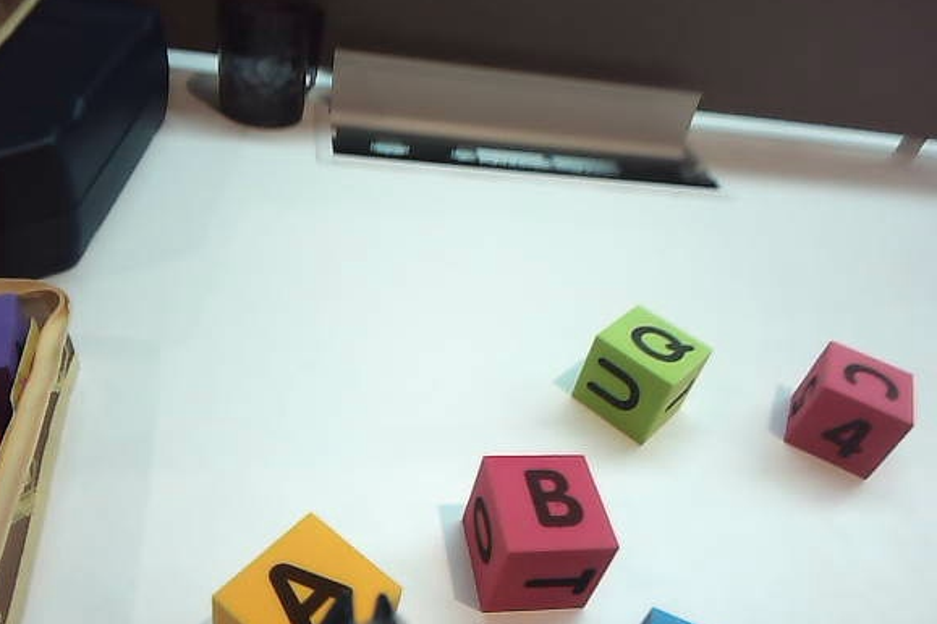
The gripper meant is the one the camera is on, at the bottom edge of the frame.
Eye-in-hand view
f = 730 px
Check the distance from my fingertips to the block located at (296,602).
7.4 inches from the fingertips.
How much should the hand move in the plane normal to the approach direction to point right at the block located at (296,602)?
To center the block located at (296,602) on the tool axis, the gripper moves 1.6 inches to the left and 5.4 inches down.
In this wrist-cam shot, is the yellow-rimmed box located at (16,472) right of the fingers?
Nope.
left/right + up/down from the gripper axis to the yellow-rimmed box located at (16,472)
You'd move 6.2 inches to the left and 4.4 inches down.
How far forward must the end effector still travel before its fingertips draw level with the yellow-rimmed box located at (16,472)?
6.4 inches.
